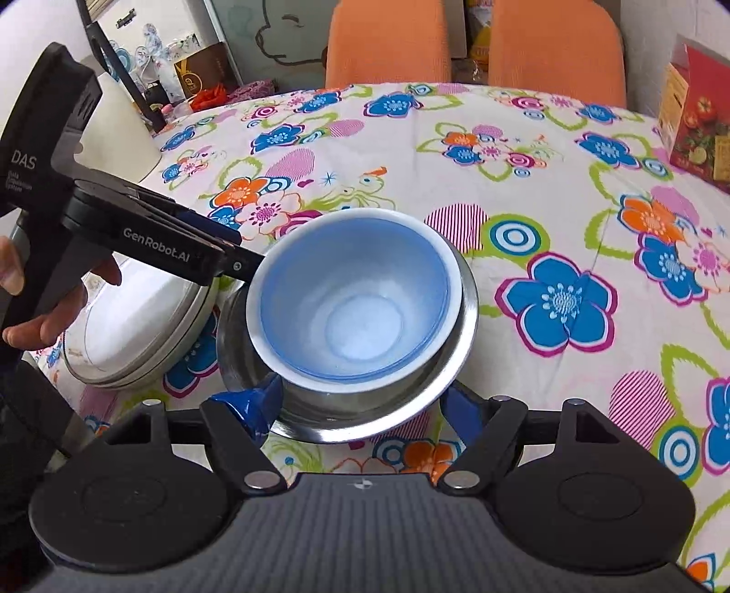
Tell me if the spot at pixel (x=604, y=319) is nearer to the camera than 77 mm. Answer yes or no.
no
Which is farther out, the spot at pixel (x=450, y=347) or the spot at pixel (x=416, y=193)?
the spot at pixel (x=416, y=193)
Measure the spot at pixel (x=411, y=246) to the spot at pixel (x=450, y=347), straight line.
57 mm
